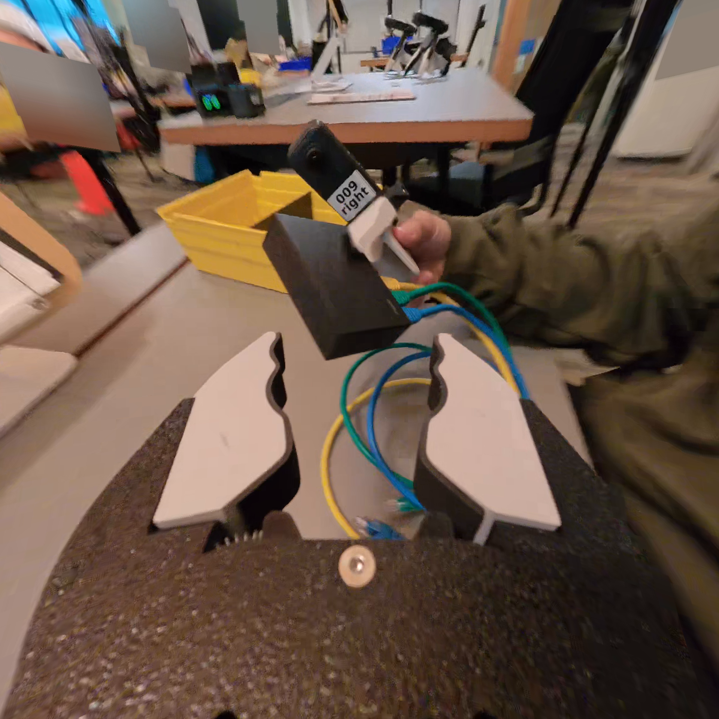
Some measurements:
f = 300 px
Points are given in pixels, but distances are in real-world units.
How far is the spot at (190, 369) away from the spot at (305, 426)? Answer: 17.1 centimetres
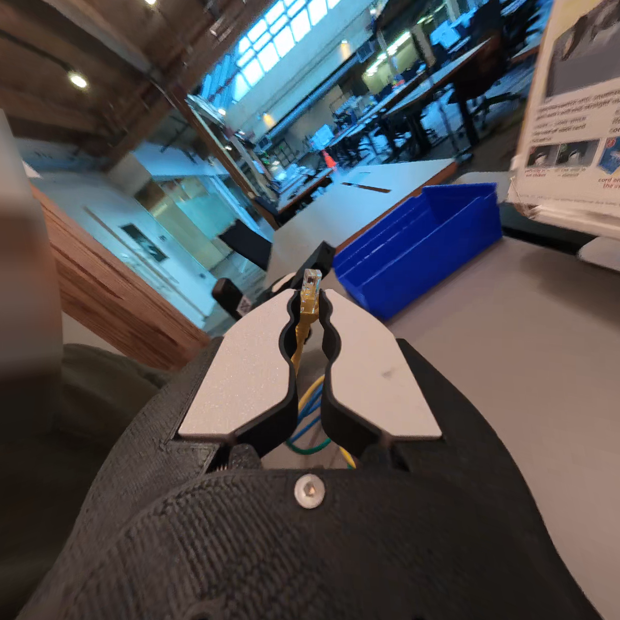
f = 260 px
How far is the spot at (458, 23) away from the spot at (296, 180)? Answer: 368.9 centimetres
